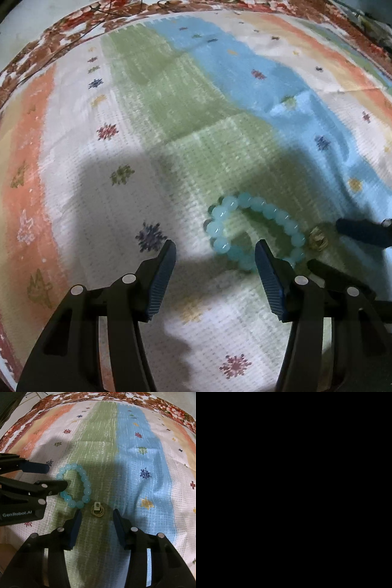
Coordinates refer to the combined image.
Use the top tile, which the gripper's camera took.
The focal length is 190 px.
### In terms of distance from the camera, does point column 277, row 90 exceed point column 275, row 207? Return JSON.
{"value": true}

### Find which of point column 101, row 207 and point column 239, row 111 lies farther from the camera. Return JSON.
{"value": "point column 239, row 111"}

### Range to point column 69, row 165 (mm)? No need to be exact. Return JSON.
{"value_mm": 150}

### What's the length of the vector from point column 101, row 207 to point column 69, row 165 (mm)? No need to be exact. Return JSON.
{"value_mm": 65}

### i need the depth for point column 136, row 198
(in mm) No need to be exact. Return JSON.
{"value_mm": 137}

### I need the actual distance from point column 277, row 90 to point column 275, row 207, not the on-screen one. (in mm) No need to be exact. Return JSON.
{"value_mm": 144}

